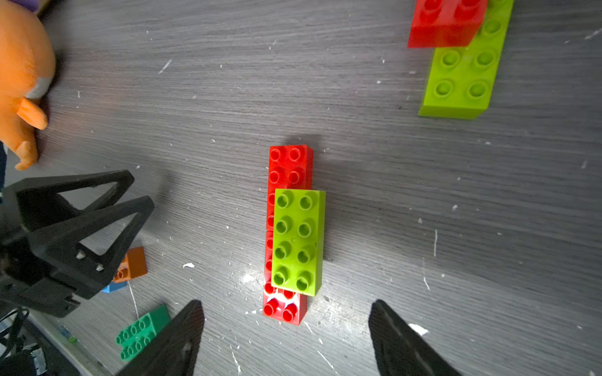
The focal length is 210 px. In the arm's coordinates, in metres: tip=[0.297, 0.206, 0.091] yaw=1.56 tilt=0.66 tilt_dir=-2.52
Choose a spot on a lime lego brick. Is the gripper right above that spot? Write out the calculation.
Lime lego brick: pixel (298, 253)
Spot straight below the gripper: (319, 279)
Error right in the image ≈ -0.012 m
Error up in the image ≈ 0.014 m
Image right, in the arm's axes = (cos(yaw), sin(yaw)) = (cos(1.56), sin(1.56)) = (0.011, 1.000)
Image up, in the arm's axes = (-sin(yaw), cos(yaw)) = (-1.000, 0.011)
Move = error right × image right + error up × image up = -0.012 × (0.011, 1.000) + 0.014 × (-1.000, 0.011) = (-0.014, -0.012) m
New position = tip + move = (0.297, 0.206) + (-0.014, -0.012) = (0.283, 0.194) m
Length of the move = √((-0.014)² + (-0.012)²) = 0.018 m
Lined up (within 0.02 m)? 0.018 < 0.02, so yes
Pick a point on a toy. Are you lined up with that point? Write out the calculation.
Toy: pixel (446, 21)
Spot straight below the gripper: (319, 279)
Error right in the image ≈ 0.069 m
Error up in the image ≈ 0.132 m
Image right, in the arm's axes = (cos(yaw), sin(yaw)) = (cos(1.56), sin(1.56)) = (0.011, 1.000)
Image up, in the arm's axes = (-sin(yaw), cos(yaw)) = (-1.000, 0.011)
Move = error right × image right + error up × image up = 0.069 × (0.011, 1.000) + 0.132 × (-1.000, 0.011) = (-0.131, 0.070) m
New position = tip + move = (0.297, 0.206) + (-0.131, 0.070) = (0.166, 0.276) m
Length of the move = √((-0.131)² + 0.070²) = 0.149 m
Lined up (within 0.02 m)? 0.149 ≥ 0.02, so no
